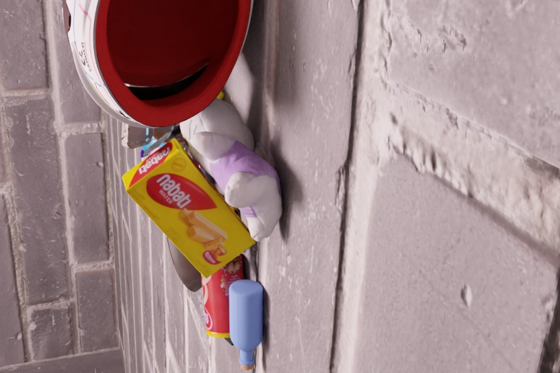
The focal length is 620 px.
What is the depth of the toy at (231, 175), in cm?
80.4
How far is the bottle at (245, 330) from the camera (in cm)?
88.7
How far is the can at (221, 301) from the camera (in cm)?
95.5
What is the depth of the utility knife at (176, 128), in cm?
89.0
